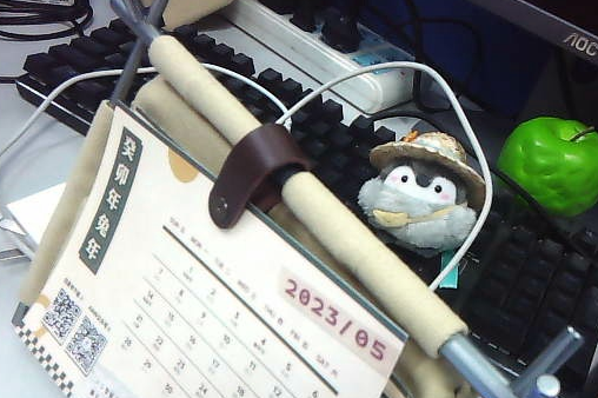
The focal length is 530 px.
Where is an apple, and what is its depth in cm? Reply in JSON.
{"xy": [558, 158], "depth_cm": 38.1}
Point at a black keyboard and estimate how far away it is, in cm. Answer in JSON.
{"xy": [524, 287], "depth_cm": 32.7}
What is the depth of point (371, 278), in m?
0.146
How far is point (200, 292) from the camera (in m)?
0.189
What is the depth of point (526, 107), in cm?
50.4
